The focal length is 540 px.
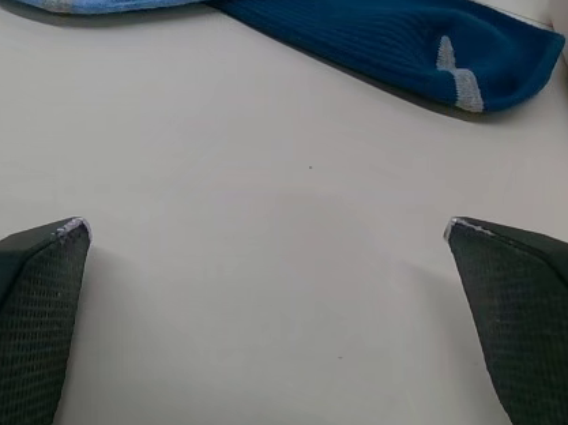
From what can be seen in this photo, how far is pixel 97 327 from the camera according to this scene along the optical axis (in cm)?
9.7

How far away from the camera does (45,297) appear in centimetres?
7.5

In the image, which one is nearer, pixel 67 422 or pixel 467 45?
pixel 67 422

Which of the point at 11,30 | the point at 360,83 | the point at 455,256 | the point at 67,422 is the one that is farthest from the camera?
the point at 360,83

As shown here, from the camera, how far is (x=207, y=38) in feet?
0.571

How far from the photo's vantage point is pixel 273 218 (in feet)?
0.414

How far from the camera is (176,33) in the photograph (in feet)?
0.561

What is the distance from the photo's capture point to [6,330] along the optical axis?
0.063 metres

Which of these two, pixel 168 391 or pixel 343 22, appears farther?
pixel 343 22

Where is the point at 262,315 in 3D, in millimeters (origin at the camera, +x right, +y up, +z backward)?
(-5, -21, -108)

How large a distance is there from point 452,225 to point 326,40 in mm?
94

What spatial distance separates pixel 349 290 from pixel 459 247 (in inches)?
1.01

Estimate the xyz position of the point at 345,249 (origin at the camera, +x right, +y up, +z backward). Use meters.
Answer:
(0.014, -0.009, -0.125)

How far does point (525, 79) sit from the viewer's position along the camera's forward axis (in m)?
0.182

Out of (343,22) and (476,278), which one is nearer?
(476,278)

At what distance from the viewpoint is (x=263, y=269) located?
116mm

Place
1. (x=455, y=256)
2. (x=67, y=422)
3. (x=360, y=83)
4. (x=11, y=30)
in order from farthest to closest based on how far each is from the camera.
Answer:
(x=360, y=83), (x=11, y=30), (x=455, y=256), (x=67, y=422)

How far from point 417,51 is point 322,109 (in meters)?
0.042

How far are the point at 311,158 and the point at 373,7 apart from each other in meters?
0.081

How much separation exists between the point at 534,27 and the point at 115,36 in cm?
15.1

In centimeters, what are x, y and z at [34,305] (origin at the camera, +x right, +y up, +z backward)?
(-3.4, -1.3, -7.1)

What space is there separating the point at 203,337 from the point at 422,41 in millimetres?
132

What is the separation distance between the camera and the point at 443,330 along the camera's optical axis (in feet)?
0.382
